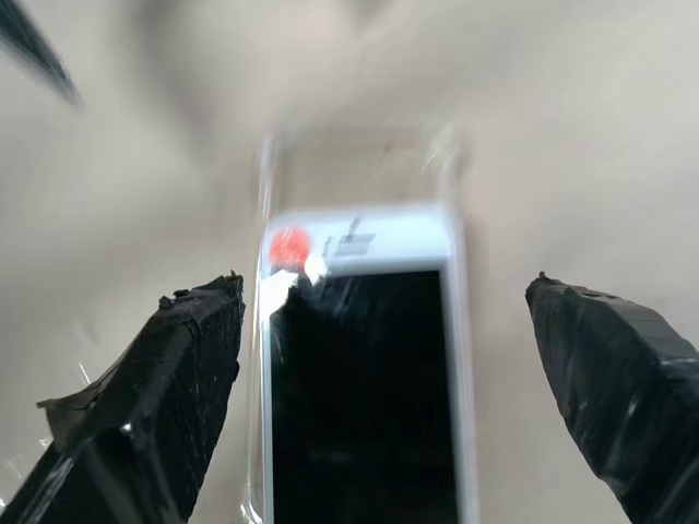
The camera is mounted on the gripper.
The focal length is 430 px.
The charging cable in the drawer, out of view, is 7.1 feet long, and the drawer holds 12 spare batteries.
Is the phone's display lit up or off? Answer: It looks off
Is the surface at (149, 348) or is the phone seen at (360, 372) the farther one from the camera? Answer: My answer is the phone seen at (360, 372).
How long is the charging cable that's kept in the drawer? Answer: 7.1 feet
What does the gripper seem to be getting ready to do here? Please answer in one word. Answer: Grasping
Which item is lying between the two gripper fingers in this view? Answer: The phone
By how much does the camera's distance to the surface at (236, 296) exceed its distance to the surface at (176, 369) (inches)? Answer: Around 1.4 in, I think.
